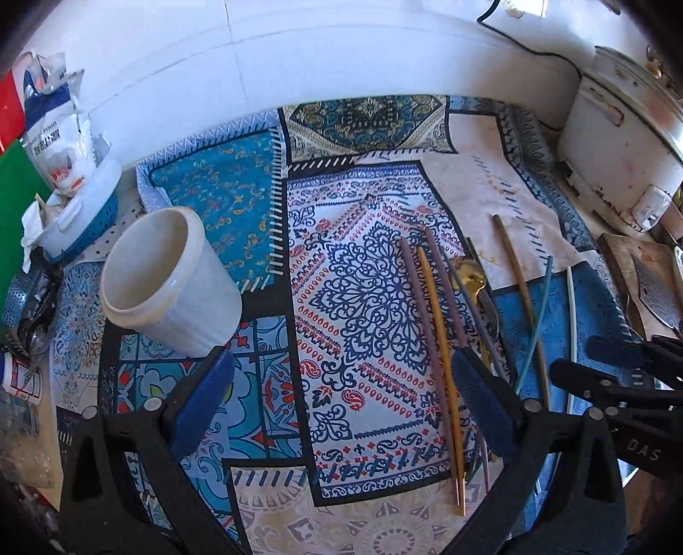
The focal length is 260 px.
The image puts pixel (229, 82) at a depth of 25.2 centimeters.
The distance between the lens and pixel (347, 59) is 25.2 centimeters.
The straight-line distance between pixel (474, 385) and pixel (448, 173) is 28.4 centimeters.
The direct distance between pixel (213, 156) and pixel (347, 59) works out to 23.3 centimeters.
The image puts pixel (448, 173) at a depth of 29.7 centimeters.
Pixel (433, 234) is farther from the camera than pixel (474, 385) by 15.7 centimeters.
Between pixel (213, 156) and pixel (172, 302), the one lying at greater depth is pixel (213, 156).
